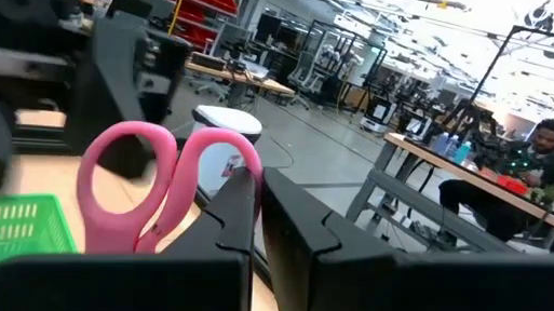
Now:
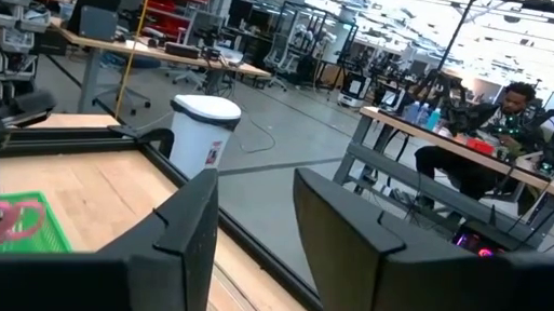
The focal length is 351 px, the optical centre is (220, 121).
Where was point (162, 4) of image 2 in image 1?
[192, 15]
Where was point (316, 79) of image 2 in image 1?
[340, 100]
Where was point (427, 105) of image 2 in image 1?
[456, 137]
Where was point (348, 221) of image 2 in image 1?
on the gripper
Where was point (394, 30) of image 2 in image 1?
[424, 57]
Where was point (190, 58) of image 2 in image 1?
[215, 70]
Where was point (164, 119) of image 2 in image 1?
[184, 128]
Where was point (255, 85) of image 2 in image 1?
[278, 102]
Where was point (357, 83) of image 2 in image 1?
[382, 108]
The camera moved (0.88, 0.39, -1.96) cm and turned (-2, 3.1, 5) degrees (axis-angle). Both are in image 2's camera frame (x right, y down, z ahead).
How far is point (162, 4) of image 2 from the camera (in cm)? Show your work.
In image 1: (192, 15)
Lens distortion: small
Corrected for the turn = (192, 15) rotated by (2, -3.1, -5) degrees = (163, 4)
Parallax in x = 163 − 162 = 1 px, too small to triangulate
Depth ≈ 472.8 cm
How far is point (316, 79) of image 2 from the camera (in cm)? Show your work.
In image 1: (340, 100)
Lens distortion: small
Corrected for the turn = (340, 100) rotated by (2, -3.1, -5) degrees = (317, 79)
Parallax in x = 317 − 316 = 1 px, too small to triangulate
Depth ≈ 566.4 cm
